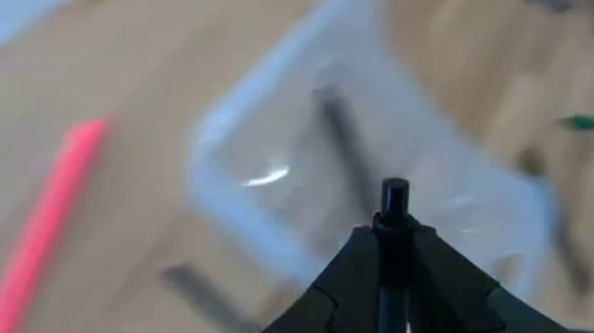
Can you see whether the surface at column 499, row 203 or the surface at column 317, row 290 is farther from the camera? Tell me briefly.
Probably the surface at column 499, row 203.
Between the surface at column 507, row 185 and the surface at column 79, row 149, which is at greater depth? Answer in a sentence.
It's the surface at column 507, row 185.
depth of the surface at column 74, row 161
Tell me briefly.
Around 25.5 centimeters.
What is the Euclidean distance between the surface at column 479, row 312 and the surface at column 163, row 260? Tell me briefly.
22.7 centimeters
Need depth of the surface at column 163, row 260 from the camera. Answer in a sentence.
It's roughly 26.4 centimeters from the lens.
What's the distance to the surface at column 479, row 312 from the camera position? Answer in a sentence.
It's 6.4 centimeters away.
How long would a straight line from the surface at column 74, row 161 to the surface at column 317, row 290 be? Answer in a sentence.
My estimate is 21.9 centimeters.
